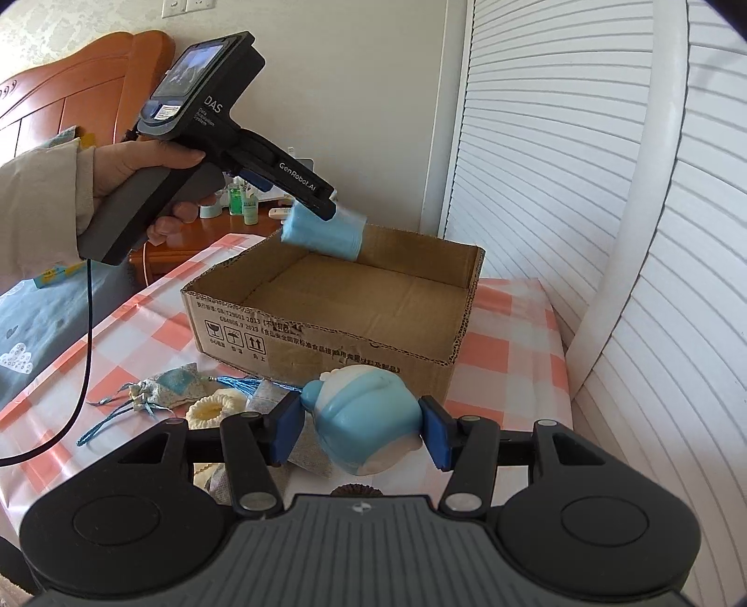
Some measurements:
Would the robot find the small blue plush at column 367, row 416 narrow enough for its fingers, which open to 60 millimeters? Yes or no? Yes
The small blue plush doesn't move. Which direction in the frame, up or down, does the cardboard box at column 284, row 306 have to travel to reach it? Down
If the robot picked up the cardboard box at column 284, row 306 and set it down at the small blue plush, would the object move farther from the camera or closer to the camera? Closer
